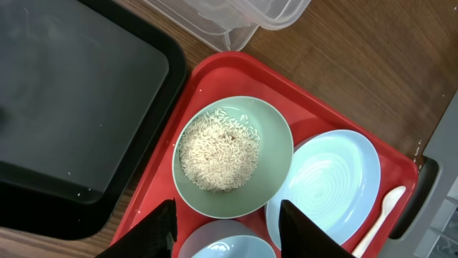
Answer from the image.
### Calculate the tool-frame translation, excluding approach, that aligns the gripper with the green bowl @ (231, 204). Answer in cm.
0.3 cm right and 10.5 cm down

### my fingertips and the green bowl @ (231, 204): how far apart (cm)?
15.5 cm

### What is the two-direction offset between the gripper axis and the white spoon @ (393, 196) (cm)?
26.3 cm right and 18.4 cm down

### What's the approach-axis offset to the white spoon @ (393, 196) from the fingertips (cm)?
21.3 cm

